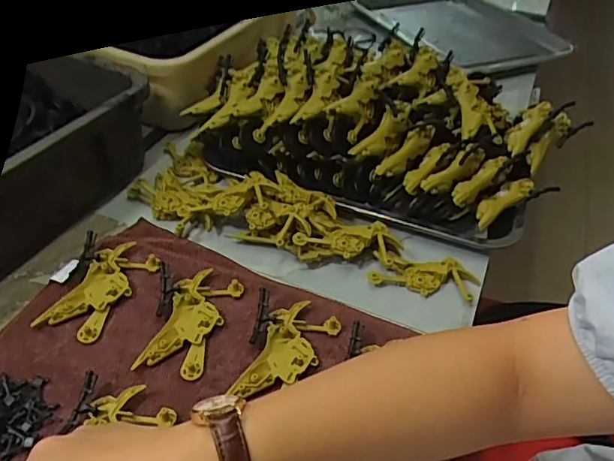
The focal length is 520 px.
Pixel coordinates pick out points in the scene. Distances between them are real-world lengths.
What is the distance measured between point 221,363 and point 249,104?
0.272 metres

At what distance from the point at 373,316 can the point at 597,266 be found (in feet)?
0.708

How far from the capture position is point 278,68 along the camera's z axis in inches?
21.13

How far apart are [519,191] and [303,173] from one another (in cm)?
21.8

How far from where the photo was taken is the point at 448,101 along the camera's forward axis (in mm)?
572

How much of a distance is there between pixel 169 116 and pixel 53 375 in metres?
0.330

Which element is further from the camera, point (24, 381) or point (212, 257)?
point (212, 257)

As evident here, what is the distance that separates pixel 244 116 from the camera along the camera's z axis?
524 mm

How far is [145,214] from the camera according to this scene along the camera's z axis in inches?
20.83

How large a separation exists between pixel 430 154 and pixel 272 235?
0.615 feet

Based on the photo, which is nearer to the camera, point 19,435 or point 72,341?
point 19,435

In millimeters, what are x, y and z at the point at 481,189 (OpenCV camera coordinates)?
(173, -41, 517)

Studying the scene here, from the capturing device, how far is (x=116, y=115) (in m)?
0.485

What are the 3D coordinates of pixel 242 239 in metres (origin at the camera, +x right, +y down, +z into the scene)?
(-0.061, 0.009, 0.491)

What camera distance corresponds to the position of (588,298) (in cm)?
25.1

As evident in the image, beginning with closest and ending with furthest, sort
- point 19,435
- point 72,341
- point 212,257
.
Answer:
point 19,435
point 72,341
point 212,257

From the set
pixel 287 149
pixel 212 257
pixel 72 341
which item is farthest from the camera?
pixel 287 149

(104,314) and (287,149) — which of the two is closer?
(104,314)

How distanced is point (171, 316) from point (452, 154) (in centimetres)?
31.9

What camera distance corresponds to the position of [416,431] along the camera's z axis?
0.275 metres

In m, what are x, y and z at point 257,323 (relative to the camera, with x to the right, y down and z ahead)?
(-0.039, 0.073, 0.412)

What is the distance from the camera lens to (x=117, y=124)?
493 millimetres

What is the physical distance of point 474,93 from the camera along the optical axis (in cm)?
56.1
